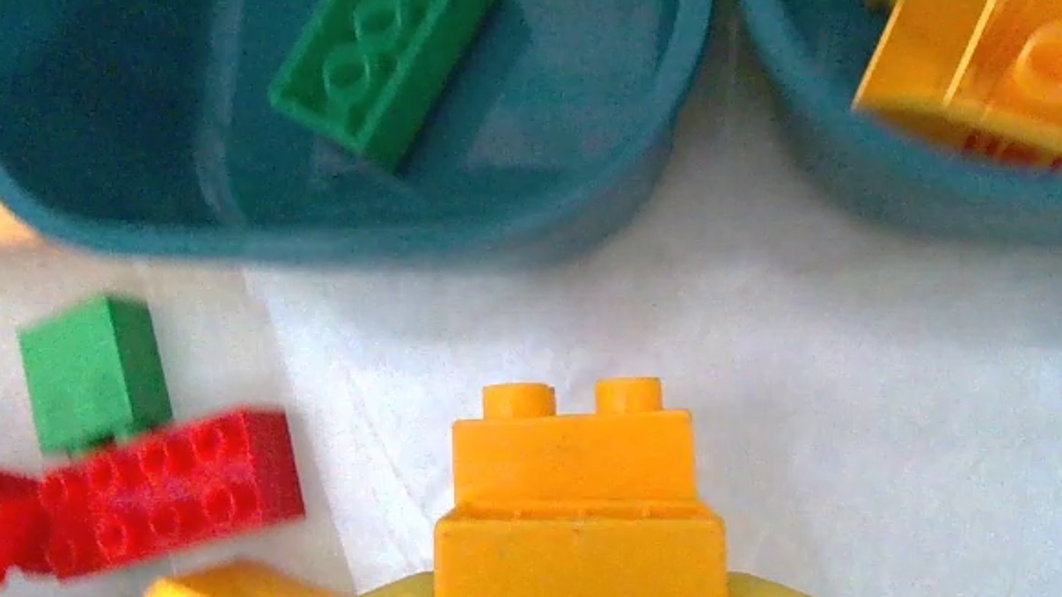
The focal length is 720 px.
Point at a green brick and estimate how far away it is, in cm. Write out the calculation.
Position in the image: (96, 385)
Opposite edges: (78, 306), (108, 438)
Apparent size = √((108 - 78)² + (438 - 306)²) = 135 px
Actual size ≈ 3.9 cm
Depth = focal length × actual size / apparent size = 720 × 3.9 / 135 = 20.8 cm
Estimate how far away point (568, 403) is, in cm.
18.6
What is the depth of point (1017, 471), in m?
0.162
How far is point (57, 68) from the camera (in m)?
0.171
